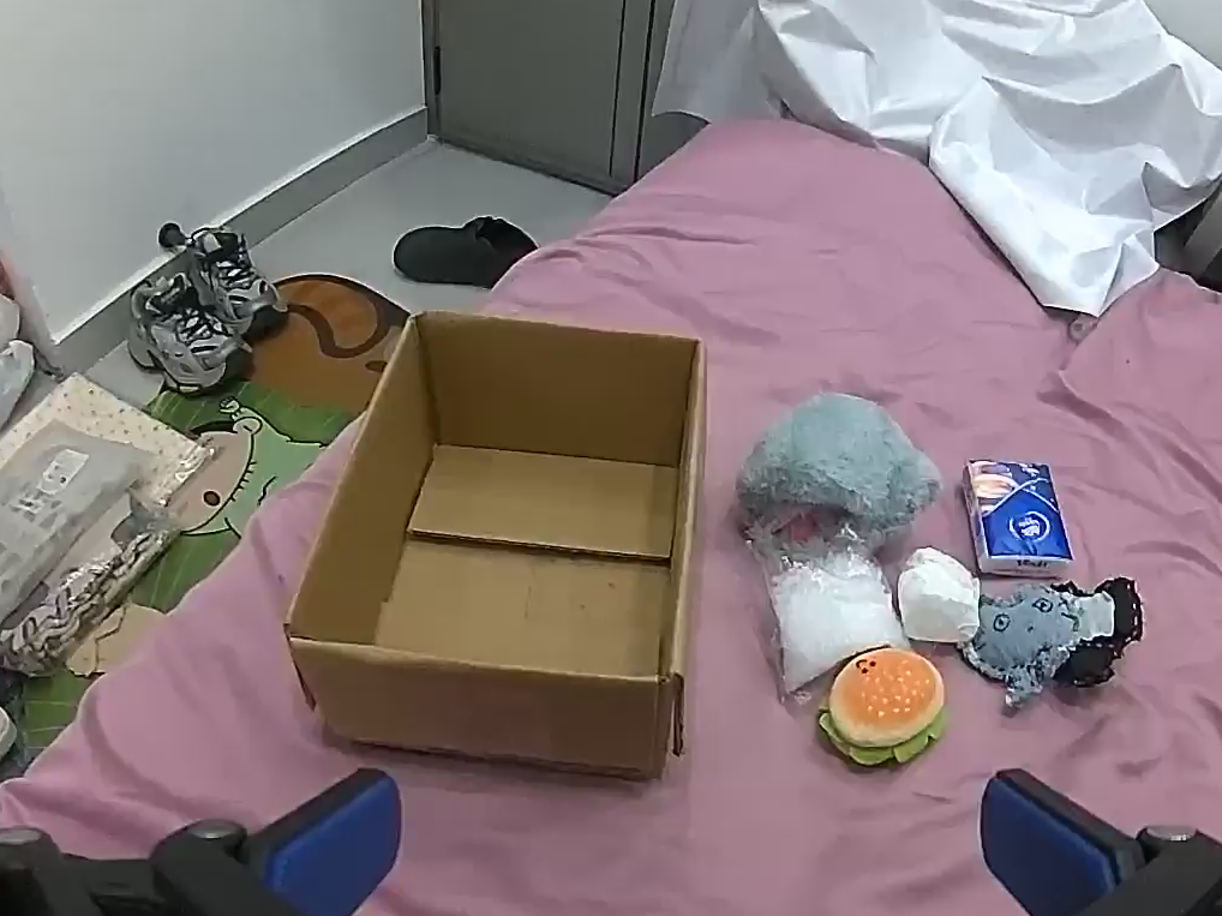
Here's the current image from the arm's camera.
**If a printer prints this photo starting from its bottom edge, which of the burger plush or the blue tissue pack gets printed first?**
the burger plush

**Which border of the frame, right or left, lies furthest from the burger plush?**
left

